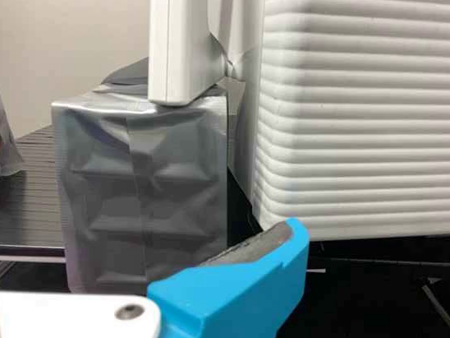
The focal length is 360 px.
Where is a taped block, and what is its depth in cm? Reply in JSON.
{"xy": [140, 198], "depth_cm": 21.1}
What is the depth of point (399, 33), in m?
0.17
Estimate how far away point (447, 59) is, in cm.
17.2
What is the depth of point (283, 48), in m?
0.16
